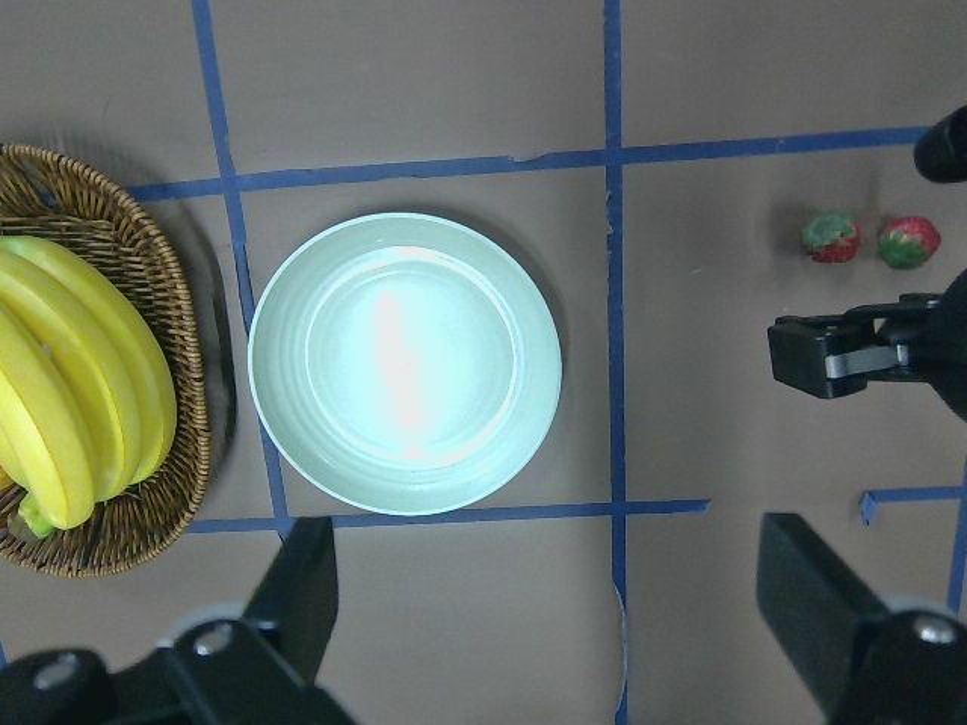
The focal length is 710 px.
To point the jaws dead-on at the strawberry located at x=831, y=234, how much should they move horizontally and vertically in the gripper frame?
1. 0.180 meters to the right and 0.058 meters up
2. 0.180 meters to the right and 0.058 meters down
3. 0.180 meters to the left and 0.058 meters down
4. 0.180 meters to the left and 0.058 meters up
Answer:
1
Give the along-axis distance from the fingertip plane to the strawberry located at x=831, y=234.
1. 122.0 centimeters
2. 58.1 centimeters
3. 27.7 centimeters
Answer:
3
